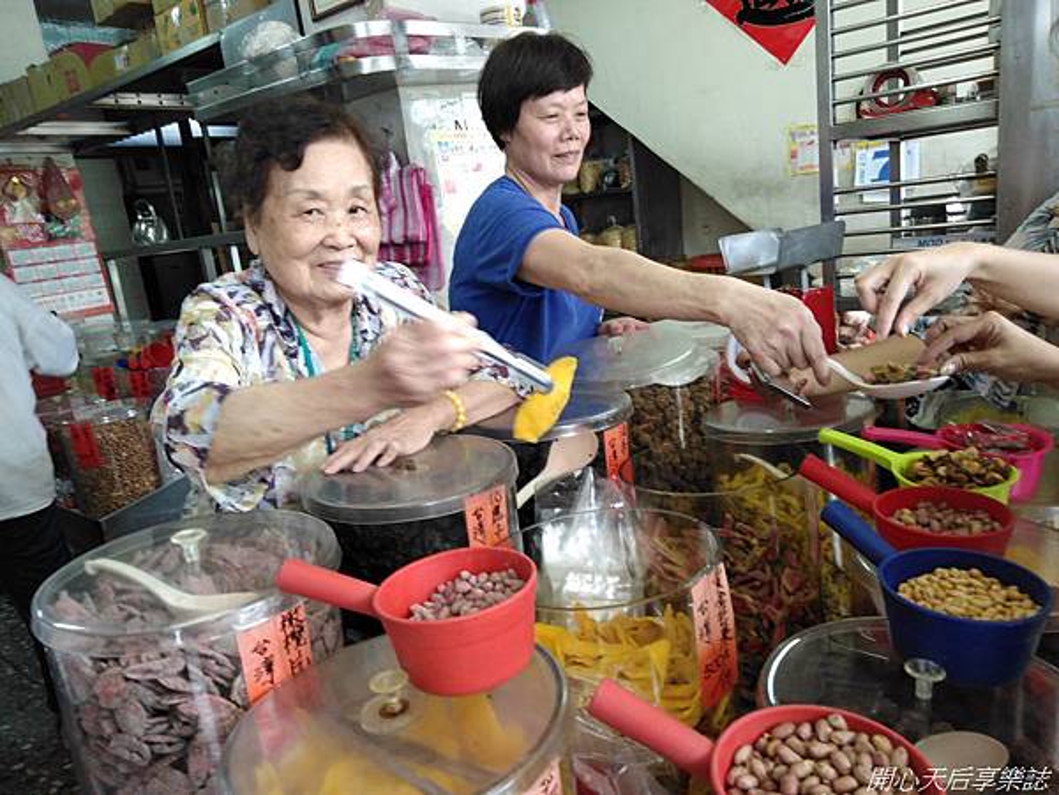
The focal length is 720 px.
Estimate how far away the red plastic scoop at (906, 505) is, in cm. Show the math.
Edges: (797, 470), (1014, 519)
Actual span ≈ 23.2 cm
Span in the image = √((1014 - 797)² + (519 - 470)²) = 222 px
Distance from the camera = focal length · actual span / span in the image = 720 · 23.2 / 222 = 75.2 cm
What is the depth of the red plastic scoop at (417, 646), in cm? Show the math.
Edges: (278, 585), (536, 567)
Actual span ≈ 20.0 cm
Span in the image = √((536 - 278)² + (585 - 567)²) = 259 px
Distance from the camera = focal length · actual span / span in the image = 720 · 20.0 / 259 = 55.6 cm
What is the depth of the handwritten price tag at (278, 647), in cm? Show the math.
Edges: (300, 605), (249, 703)
Actual span ≈ 9.9 cm
Span in the image = √((300 - 249)² + (703 - 605)²) = 110 px
Distance from the camera = focal length · actual span / span in the image = 720 · 9.9 / 110 = 64.8 cm
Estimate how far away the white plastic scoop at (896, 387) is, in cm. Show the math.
Edges: (827, 362), (949, 380)
Actual span ≈ 18.1 cm
Span in the image = √((949 - 827)² + (380 - 362)²) = 123 px
Distance from the camera = focal length · actual span / span in the image = 720 · 18.1 / 123 = 106.0 cm
